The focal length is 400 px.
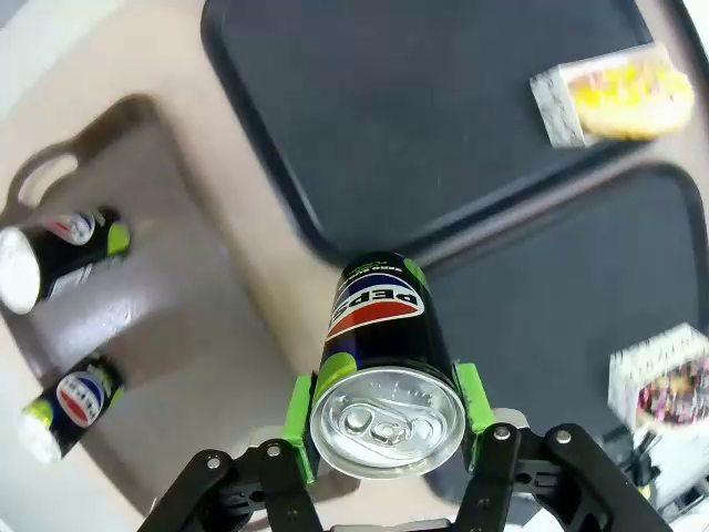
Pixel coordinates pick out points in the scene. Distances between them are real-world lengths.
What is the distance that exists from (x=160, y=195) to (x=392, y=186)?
0.599 feet

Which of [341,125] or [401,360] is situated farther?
[341,125]

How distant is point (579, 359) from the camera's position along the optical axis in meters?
0.32

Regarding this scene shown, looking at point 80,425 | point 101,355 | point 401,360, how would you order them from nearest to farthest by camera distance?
1. point 401,360
2. point 80,425
3. point 101,355

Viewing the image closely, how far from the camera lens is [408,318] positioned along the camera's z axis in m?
0.16

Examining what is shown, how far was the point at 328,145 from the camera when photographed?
11.06 inches

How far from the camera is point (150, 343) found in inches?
12.85

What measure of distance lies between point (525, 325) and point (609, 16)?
28.0cm

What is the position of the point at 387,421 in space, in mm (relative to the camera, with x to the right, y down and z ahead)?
(11, 50, 128)

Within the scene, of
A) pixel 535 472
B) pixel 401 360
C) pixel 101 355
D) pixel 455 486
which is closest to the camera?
pixel 535 472

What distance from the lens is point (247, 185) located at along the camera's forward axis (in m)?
0.29

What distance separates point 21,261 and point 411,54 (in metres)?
0.30

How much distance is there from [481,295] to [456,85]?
0.16 m

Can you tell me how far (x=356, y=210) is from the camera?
0.29 m

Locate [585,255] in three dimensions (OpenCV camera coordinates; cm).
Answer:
(19.3, -1.3, 29.8)

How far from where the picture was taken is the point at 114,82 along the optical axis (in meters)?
0.27

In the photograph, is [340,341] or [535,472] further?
[340,341]

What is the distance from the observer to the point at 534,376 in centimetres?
32.8

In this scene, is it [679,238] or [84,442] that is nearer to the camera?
[679,238]

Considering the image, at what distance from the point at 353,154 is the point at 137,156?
17.4 centimetres

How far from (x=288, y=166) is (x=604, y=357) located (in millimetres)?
326

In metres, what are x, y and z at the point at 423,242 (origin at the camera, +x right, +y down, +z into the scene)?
(0.052, -0.022, 0.298)

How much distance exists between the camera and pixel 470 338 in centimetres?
31.9
